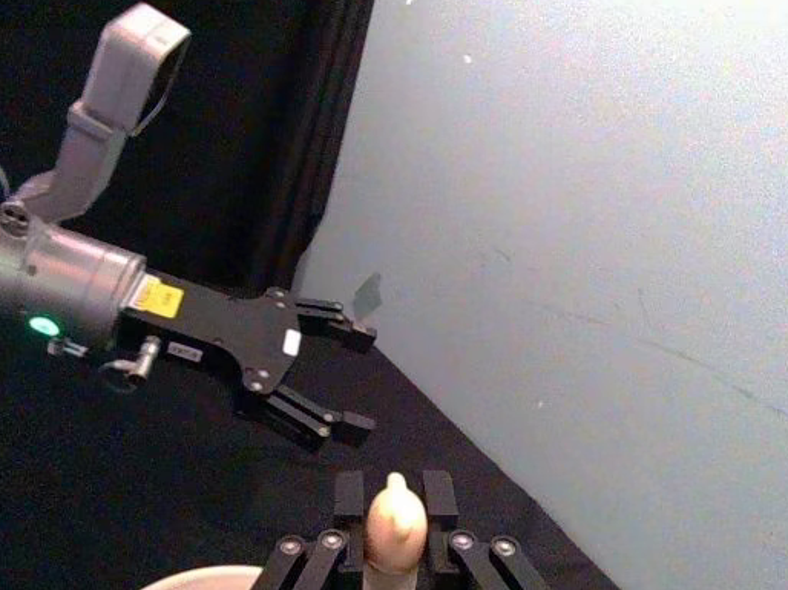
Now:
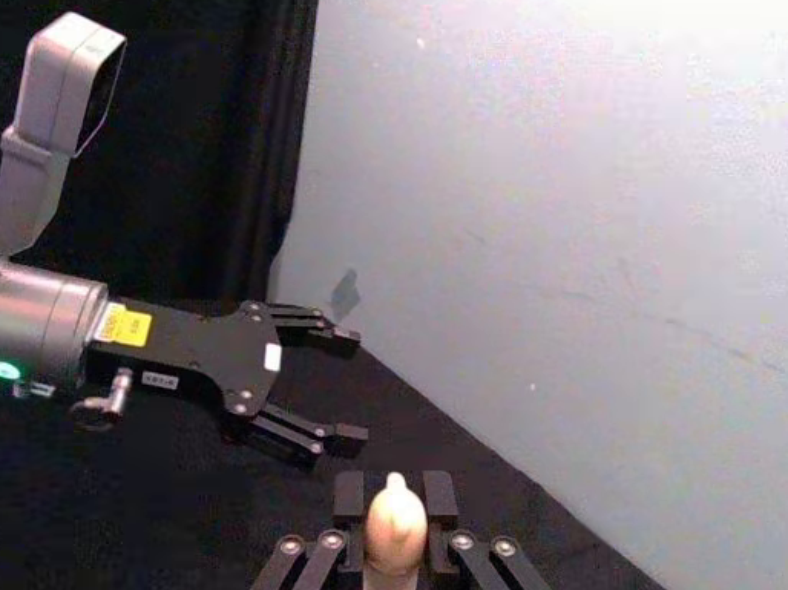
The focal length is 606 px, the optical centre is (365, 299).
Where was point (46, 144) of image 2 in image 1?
[108, 121]
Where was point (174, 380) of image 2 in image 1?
[197, 353]
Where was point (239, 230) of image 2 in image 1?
[272, 225]
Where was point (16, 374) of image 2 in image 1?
[54, 331]
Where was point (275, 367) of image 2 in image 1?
[293, 351]
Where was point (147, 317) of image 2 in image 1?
[179, 292]
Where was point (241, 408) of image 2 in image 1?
[257, 386]
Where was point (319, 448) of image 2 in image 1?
[326, 432]
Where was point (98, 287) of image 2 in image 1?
[137, 258]
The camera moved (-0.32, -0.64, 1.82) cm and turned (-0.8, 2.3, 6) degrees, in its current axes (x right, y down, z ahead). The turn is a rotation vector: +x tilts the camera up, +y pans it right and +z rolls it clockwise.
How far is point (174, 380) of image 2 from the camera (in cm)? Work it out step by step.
Same point in image 1: (197, 353)
Lens distortion: small
Without the rotation = (197, 353) rotated by (0.8, -2.3, -6) degrees = (177, 364)
Parallax in y = 364 − 380 = -16 px
Pixels from centre = 364 − 299 = 65 px
Depth = (focal length × move down − pixels from centre × move ahead) ÷ parallax = (606 × (-0.64) − 65 × 1.82) ÷ (-16) = (-387.84 − 118.3) ÷ (-16) = -506.14 ÷ (-16) = 31.6 cm
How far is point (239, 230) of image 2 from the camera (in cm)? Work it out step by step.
Same point in image 1: (272, 225)
Lens distortion: small
Without the rotation = (272, 225) rotated by (0.8, -2.3, -6) degrees = (239, 227)
Parallax in y = 227 − 230 = -3 px, too small to triangulate
Depth ≈ 92.8 cm
